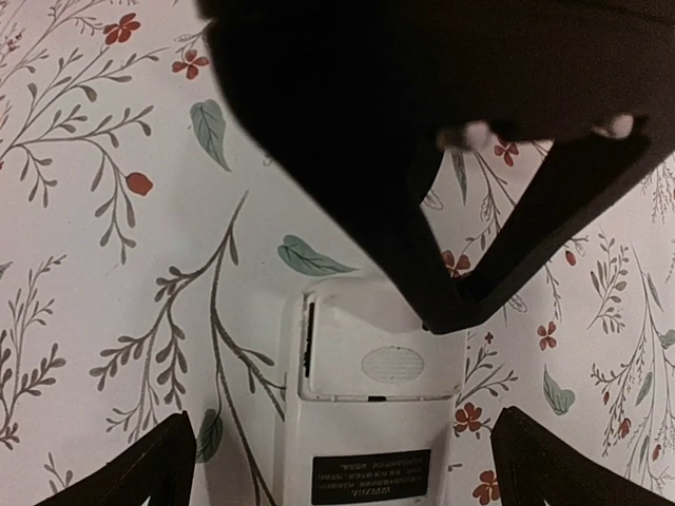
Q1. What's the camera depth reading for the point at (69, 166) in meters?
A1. 0.109

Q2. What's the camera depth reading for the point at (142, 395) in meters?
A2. 0.102

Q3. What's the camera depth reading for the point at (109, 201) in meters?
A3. 0.110

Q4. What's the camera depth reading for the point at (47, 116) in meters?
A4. 0.110

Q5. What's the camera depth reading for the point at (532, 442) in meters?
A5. 0.071

